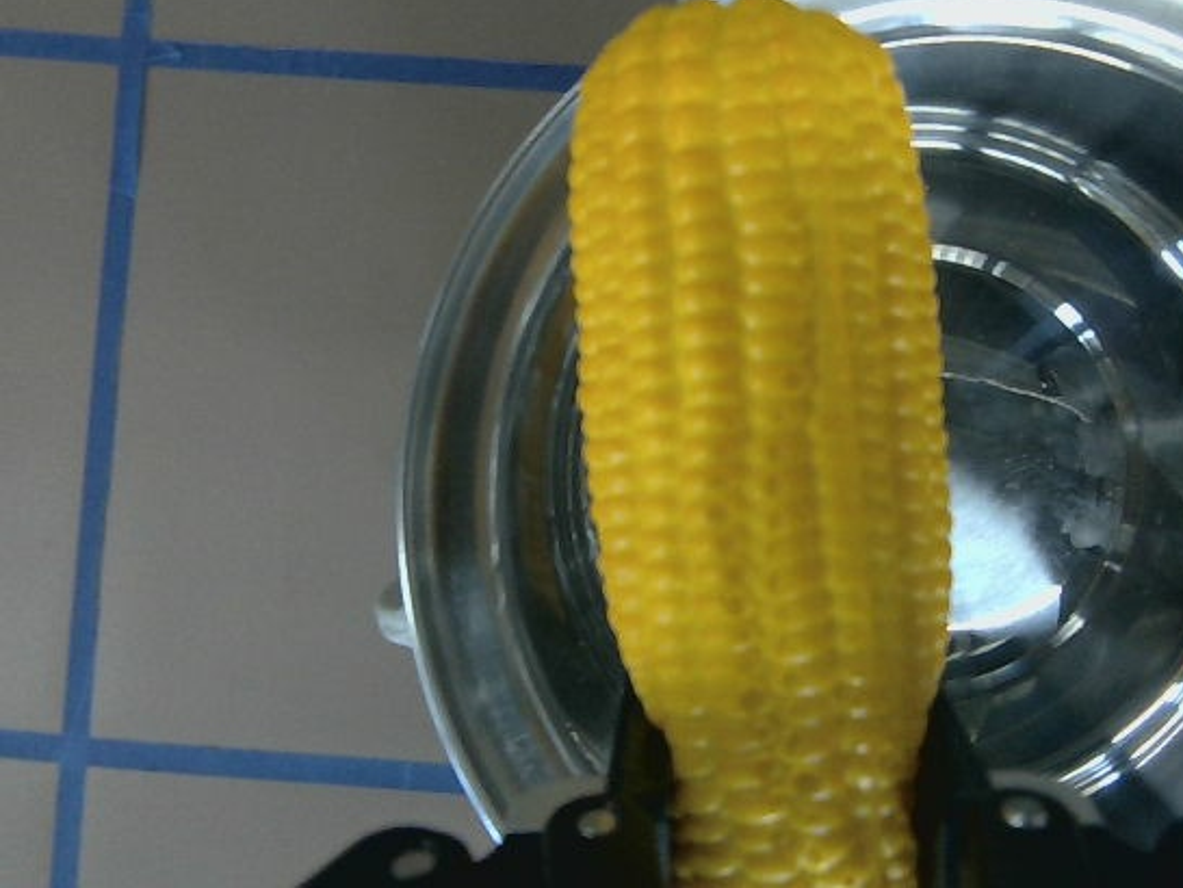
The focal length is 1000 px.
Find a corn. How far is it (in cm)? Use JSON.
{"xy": [763, 401], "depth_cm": 12.4}
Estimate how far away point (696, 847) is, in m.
0.125
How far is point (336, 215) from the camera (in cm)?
35.0
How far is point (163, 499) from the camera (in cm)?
35.0
